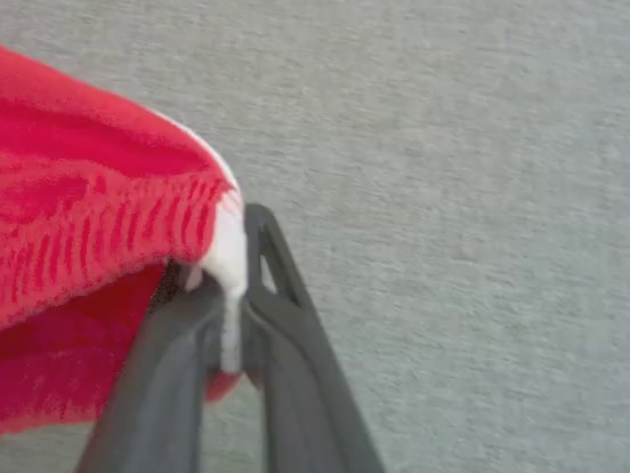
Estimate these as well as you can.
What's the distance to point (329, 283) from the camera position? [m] 0.165
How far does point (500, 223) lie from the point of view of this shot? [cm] 18.0
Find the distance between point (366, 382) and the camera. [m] 0.161
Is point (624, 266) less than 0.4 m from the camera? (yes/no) Yes
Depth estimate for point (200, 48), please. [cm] 17.7
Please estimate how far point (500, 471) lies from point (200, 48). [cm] 14.7
